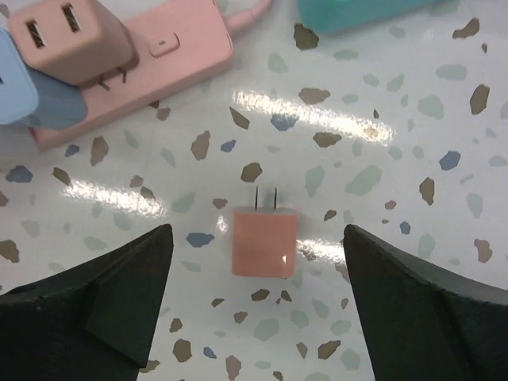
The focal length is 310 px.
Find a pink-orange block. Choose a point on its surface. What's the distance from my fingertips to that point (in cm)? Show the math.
Where the fingertips would meet: pixel (257, 232), depth ≈ 14.9 cm
Pink-orange block: pixel (263, 240), depth ≈ 20.1 cm
Forward = object depth − fingertip depth = 20.1 − 14.9 = 5.2 cm
Right of the fingertips ≈ 0.4 cm
Down from the fingertips ≈ 1.1 cm
Distance = √(forward² + right² + down²) = √(5.2² + 0.4² + 1.1²) = 5.3 cm
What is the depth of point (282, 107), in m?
0.21
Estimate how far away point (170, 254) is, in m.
0.15
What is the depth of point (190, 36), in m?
0.18
